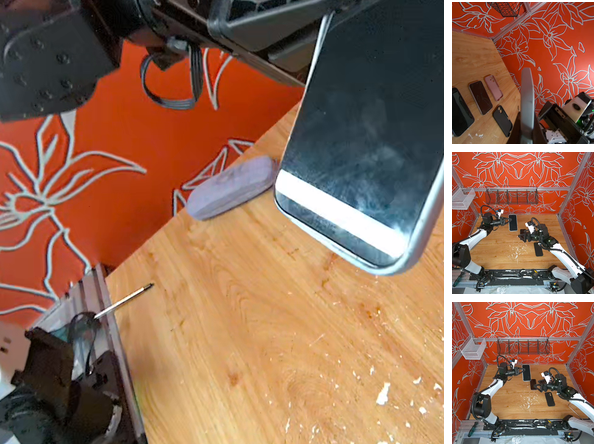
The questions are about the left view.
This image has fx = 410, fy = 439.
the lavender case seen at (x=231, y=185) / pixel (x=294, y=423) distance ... 34.8 centimeters
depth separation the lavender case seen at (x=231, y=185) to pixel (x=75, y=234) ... 13.4 centimeters
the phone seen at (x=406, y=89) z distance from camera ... 13.8 centimeters
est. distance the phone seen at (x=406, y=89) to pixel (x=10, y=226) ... 71.4 centimeters
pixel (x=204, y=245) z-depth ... 65.0 centimeters
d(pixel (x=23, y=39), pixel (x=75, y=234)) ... 55.4 centimeters
